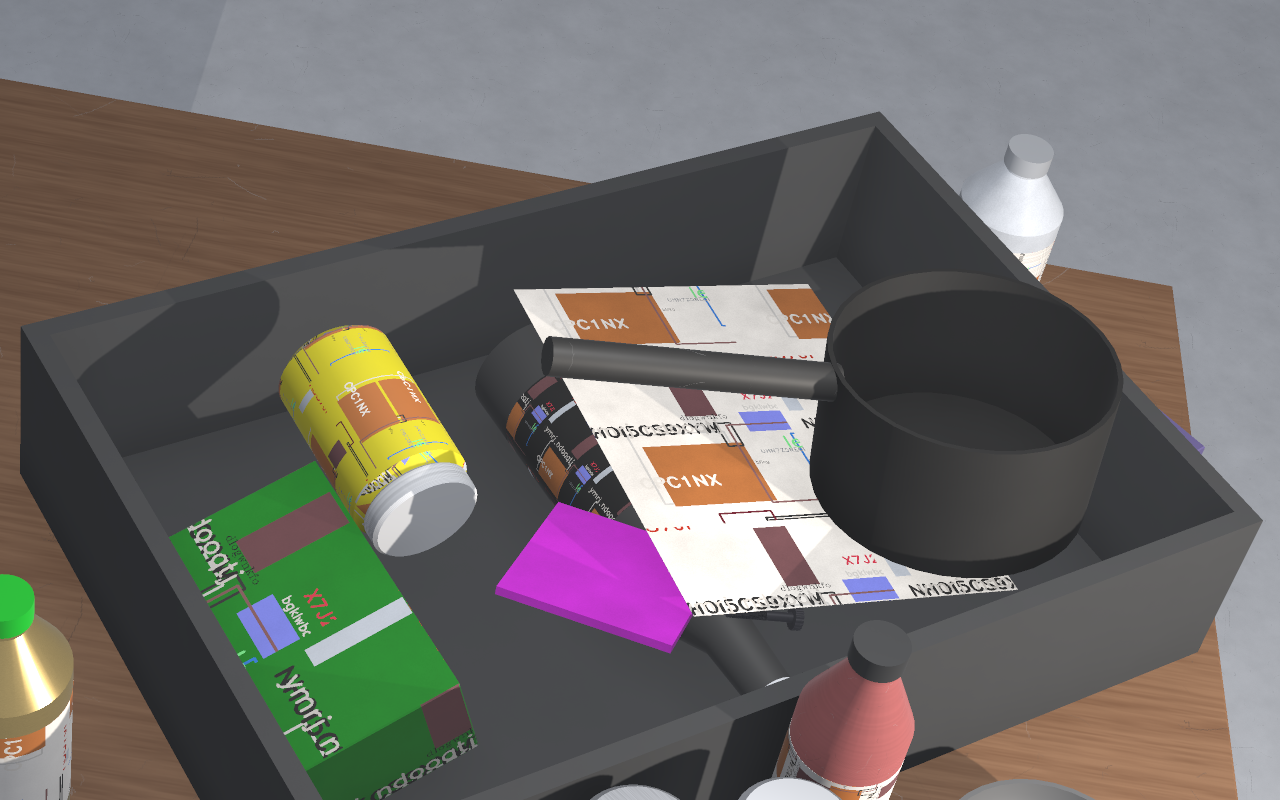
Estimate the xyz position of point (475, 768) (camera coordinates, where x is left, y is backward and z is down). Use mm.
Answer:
(91, -1410, 203)

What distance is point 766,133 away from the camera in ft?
10.410

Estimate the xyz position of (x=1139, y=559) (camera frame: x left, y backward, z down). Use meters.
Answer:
(-0.283, -1.449, 0.090)

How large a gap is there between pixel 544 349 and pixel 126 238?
407 millimetres

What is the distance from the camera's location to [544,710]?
4.750 ft

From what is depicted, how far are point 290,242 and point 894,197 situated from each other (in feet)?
1.322

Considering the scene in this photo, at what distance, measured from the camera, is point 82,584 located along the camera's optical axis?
145.7cm

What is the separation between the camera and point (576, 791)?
1.278m

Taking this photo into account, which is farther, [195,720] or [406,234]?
[406,234]

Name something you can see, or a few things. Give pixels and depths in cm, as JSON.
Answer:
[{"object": "tile", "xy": [599, 578], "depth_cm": 140.6}, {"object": "pot", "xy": [937, 386], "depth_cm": 157.1}]

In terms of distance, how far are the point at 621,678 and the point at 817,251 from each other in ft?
1.354

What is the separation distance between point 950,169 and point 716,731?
6.425 ft

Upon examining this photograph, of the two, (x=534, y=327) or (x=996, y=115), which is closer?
(x=534, y=327)

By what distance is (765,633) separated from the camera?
59.76 inches

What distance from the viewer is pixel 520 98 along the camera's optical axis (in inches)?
123.57

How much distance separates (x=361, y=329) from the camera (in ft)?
4.715

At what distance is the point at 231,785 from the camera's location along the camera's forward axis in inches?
51.70

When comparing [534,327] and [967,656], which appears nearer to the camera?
[967,656]
